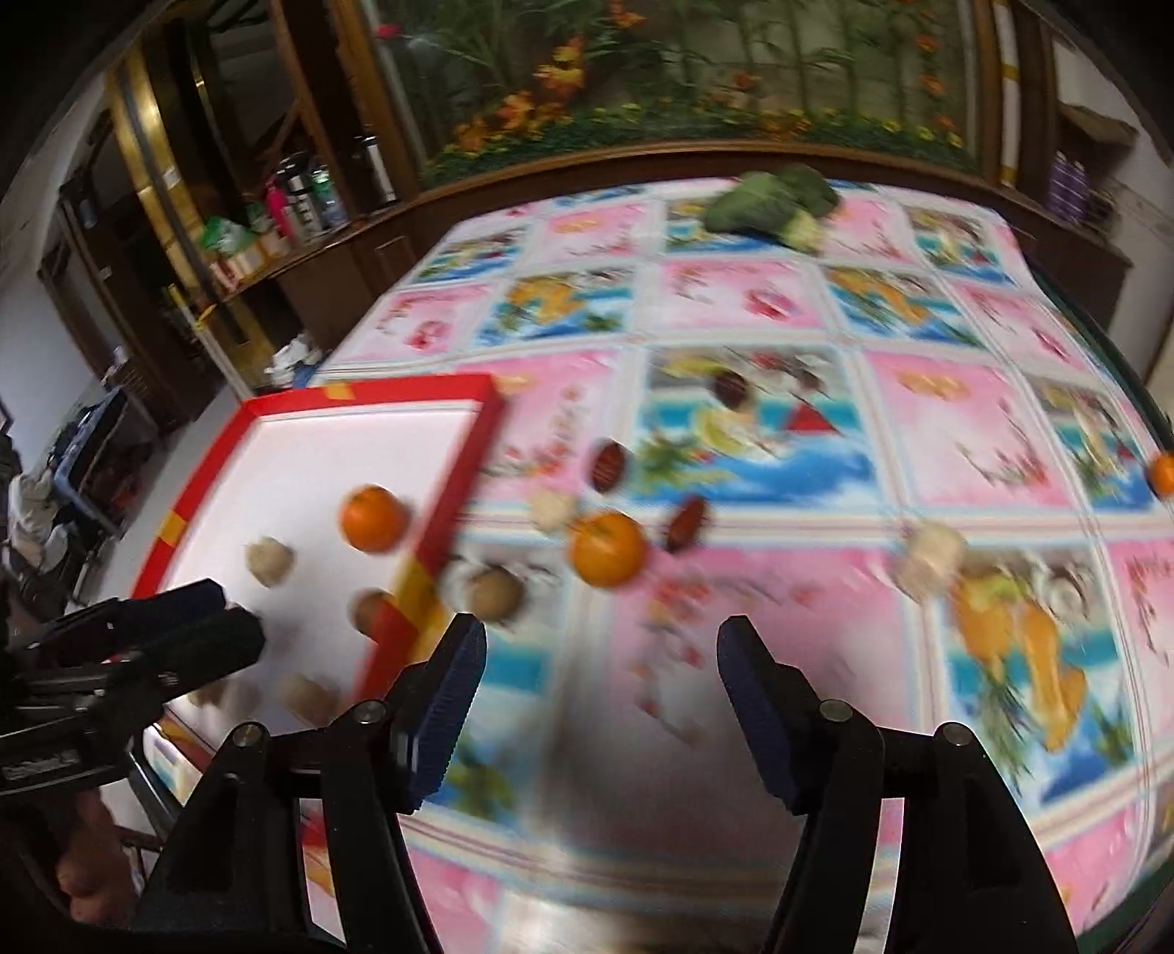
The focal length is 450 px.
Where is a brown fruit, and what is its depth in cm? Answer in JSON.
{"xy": [495, 596], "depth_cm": 18.3}
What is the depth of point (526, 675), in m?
0.173
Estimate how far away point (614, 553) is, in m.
0.176
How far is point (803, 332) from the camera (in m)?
0.275
